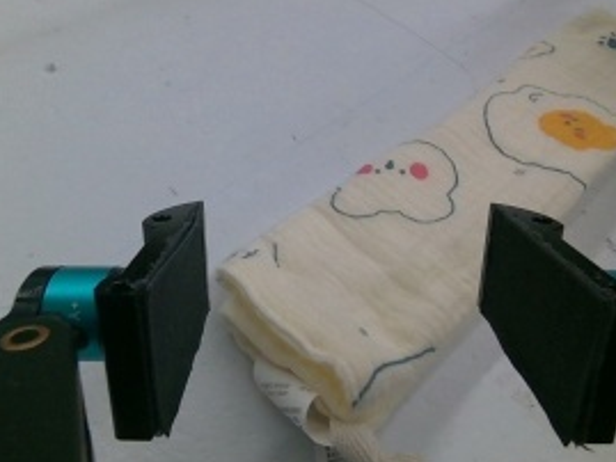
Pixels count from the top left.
**Question:** Can you tell me whether the point at (511, 371) or the point at (395, 328) is closer to the camera?
**Answer:** The point at (395, 328)

**Question:** depth from camera for the point at (411, 126)
**Answer:** 26.3 cm

**Question:** What's the range from the camera to the point at (388, 332)?
**Answer:** 15.6 cm

**Question:** I'd like the distance from the camera to the point at (138, 53).
**Answer:** 26.1 cm

**Question:** What distance separates the point at (170, 378) from the camera?
**Answer:** 8.0 cm

**Question:** Is the gap between the camera and the point at (305, 174) smaller than 50 cm? (Y/N)
**Answer:** Y

